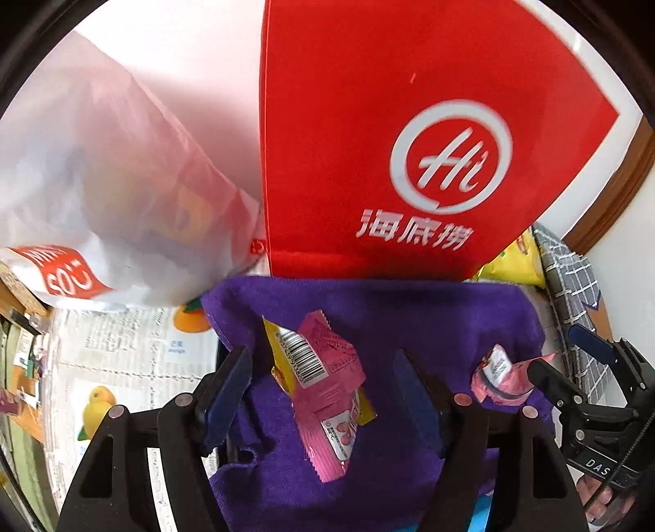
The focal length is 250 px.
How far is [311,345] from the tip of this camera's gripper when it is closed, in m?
0.014

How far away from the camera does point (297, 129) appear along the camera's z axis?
10.6cm

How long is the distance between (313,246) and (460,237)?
0.392 feet

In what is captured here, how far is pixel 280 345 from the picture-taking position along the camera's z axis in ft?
0.466

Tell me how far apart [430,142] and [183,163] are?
0.503ft

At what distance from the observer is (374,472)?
0.525 ft

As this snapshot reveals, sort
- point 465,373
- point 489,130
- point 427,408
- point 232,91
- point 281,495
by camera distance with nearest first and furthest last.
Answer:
1. point 427,408
2. point 489,130
3. point 281,495
4. point 232,91
5. point 465,373

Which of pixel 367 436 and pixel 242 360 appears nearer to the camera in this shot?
pixel 242 360

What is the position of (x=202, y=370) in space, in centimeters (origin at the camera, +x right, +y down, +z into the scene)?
(-10.2, 7.2, 18.6)

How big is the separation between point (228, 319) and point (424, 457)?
0.666 feet

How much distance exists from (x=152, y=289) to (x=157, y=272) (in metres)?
0.020

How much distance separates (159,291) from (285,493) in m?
0.183

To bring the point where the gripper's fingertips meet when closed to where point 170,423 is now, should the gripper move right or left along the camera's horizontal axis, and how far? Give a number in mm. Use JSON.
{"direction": "left", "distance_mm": 47}

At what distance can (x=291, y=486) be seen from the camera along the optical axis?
146mm

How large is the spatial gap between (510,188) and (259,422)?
0.254 meters

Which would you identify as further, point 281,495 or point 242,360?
point 281,495

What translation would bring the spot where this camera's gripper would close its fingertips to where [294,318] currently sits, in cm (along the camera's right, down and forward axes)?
(-2.4, -0.5, 8.1)

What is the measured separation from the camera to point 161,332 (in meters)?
0.194

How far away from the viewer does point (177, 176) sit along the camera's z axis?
0.132m

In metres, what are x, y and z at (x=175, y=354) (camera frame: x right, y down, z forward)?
(-0.130, 0.062, 0.187)

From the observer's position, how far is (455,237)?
0.180 meters

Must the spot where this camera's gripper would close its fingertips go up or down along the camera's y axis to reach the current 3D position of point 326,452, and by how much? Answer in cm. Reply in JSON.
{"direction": "down", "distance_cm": 6.0}

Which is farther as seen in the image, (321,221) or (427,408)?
(321,221)

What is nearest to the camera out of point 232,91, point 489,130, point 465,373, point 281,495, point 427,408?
point 427,408

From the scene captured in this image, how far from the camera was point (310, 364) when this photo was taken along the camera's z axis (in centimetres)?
13.7

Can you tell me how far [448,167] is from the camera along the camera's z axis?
12.5 centimetres

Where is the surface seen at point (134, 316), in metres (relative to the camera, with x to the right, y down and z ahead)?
(-0.187, 0.031, 0.196)
